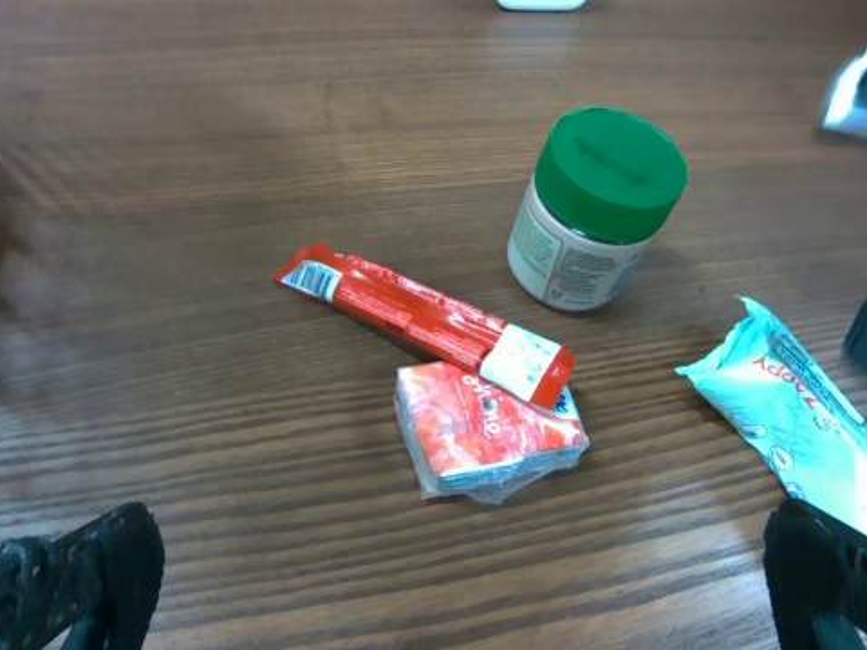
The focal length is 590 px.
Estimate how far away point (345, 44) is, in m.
0.411
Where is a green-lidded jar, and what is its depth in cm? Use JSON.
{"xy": [611, 177], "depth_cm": 25.5}
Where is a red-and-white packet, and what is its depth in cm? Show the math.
Pixel: (494, 349)
Opposite edges: (414, 343), (439, 293)
Size in pixels = sqrt((439 - 414)^2 + (343 - 293)^2) = 56 px
Physical size: about 2.5 cm
Distance from the camera = focal length * physical size / size in pixels = 590 * 2.5 / 56 = 26.3 cm
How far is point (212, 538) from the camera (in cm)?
22.6
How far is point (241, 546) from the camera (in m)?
0.227
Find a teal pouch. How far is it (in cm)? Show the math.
Pixel: (835, 461)
Opposite edges: (773, 471), (846, 401)
Size in pixels = sqrt((846 - 773)^2 + (471 - 401)^2) = 101 px
Physical size: about 4.7 cm
Distance from the camera = focal length * physical size / size in pixels = 590 * 4.7 / 101 = 27.5 cm
